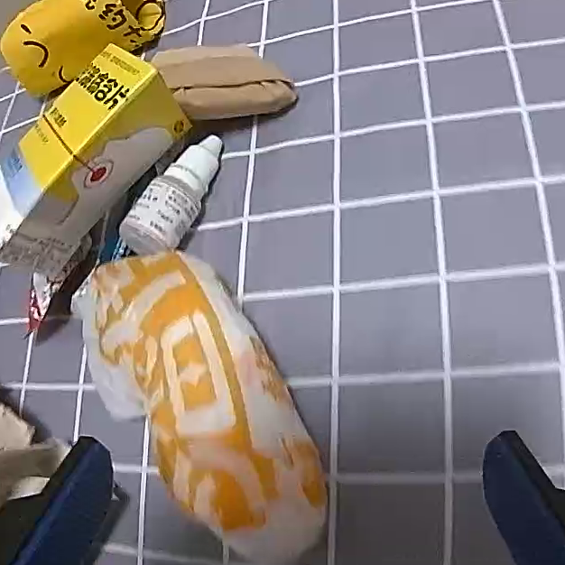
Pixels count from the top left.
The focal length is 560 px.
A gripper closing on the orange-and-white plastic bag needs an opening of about 0.043 metres.
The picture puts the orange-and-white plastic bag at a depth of 0.168 metres.
